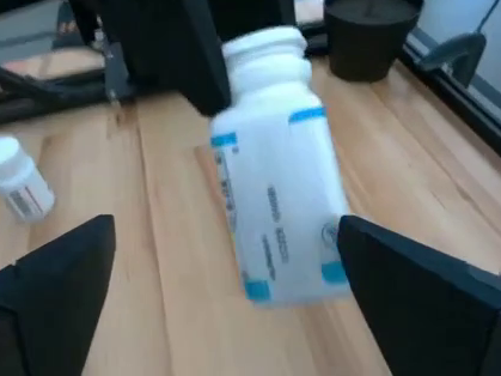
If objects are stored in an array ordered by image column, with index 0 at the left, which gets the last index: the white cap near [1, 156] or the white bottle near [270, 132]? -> The white bottle.
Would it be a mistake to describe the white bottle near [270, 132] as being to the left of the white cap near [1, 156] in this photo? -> Yes.
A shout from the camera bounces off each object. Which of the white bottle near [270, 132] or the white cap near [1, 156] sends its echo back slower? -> The white cap.
